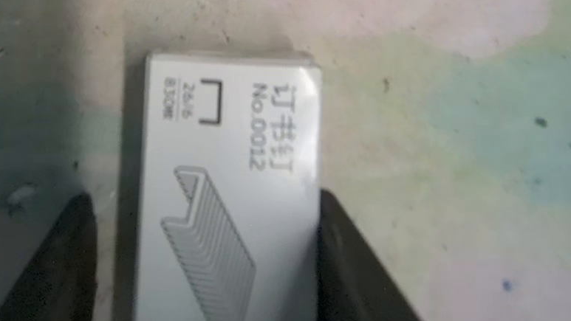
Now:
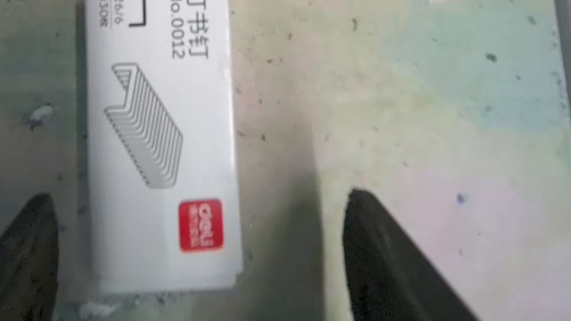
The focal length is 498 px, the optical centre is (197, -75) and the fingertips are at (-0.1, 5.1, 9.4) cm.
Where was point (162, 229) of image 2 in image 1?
out of view
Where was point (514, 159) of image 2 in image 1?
[567, 239]
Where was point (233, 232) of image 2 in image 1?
out of view
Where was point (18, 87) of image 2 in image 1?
out of view
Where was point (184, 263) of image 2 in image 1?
out of view
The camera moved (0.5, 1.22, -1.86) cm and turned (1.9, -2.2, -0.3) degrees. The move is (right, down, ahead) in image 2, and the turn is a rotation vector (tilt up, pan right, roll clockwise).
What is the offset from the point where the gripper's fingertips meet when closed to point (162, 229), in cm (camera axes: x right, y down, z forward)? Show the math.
In image 1: out of view, so can't triangulate
Estimated depth: about 10.0 cm
Right of the camera: about -0.7 cm
Down from the camera: about 5.6 cm
From the fingertips = (right, down, depth) - fingertips = (-0.7, 5.6, 10.0) - (-0.1, 5.1, 9.4) = (-0.6, 0.5, 0.6) cm
Would closing now pinch that exact spot? yes
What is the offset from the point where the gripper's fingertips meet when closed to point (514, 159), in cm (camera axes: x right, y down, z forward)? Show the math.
In image 1: (567, 239)
Lens distortion: small
With the camera's turn undone = (567, 239) rotated by (-1.9, 2.2, 0.3) degrees = (605, 275)
Parallax in y = 275 - 159 = 116 px
Pixels from centre = 275 - (-75) = 350 px
Depth = (focal length * move down - pixels from centre * move ahead) / parallax = (498 * 1.22 - 350 * (-1.86)) / 116 = (607.56 - (-651)) / 116 = 1258.56 / 116 = 10.8 cm
Right of the camera: about 6.9 cm
Down from the camera: about 4.8 cm
From the fingertips = (right, down, depth) - fingertips = (6.9, 4.8, 10.8) - (-0.1, 5.1, 9.4) = (7.0, -0.3, 1.4) cm
Would closing now pinch that exact spot? no
